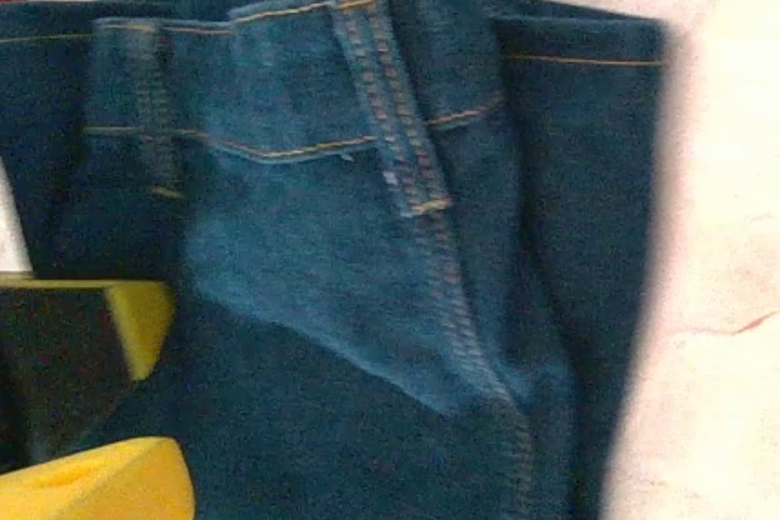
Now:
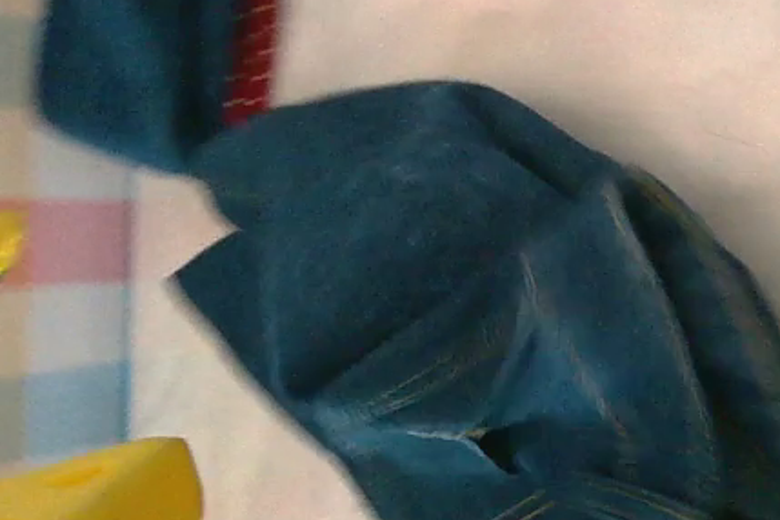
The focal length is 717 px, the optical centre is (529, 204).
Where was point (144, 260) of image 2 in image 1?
out of view
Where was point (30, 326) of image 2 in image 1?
out of view
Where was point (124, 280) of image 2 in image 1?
out of view
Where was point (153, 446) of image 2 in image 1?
on the gripper
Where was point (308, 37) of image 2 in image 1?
out of view
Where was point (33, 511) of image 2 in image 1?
on the gripper
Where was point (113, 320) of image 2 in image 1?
out of view
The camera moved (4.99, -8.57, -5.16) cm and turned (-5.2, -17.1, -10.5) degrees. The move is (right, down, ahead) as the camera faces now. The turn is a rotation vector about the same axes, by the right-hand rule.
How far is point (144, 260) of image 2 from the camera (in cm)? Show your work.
In image 1: out of view, so can't triangulate
Depth ≈ 67.6 cm
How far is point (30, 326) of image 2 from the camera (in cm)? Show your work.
In image 1: out of view, so can't triangulate
Depth ≈ 70.3 cm
